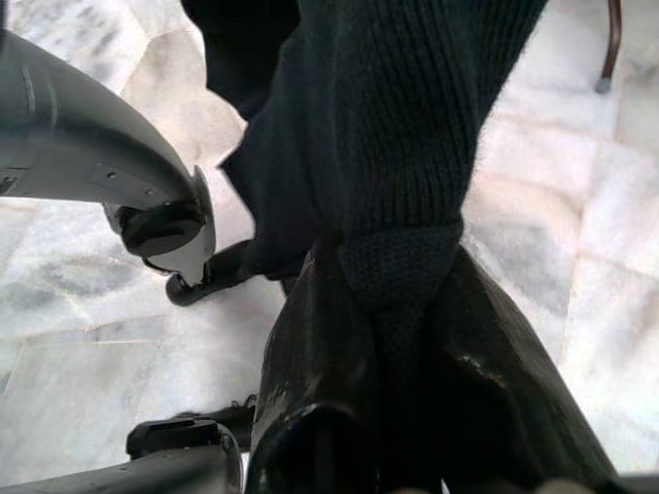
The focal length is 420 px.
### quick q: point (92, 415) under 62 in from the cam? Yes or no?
yes

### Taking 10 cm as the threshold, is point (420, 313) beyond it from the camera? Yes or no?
no

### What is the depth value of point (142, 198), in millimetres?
356 mm

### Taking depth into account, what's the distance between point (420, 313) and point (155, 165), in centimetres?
33.5 cm

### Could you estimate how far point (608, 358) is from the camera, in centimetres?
72.5 cm

